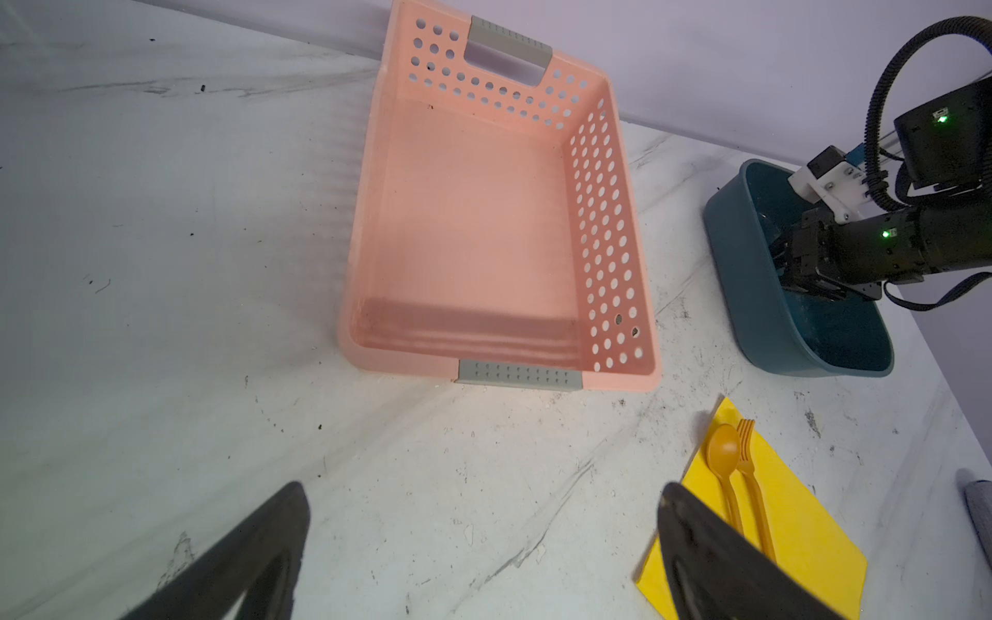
[request] For a person standing where the camera is and facing the same way, which hand, right or left, is farther from the orange spoon seen at column 725, row 456?
[reply] Left
[request] Which side, right or left, should the arm veer to deliberately nudge the orange spoon seen at column 725, row 456?
[reply] Right
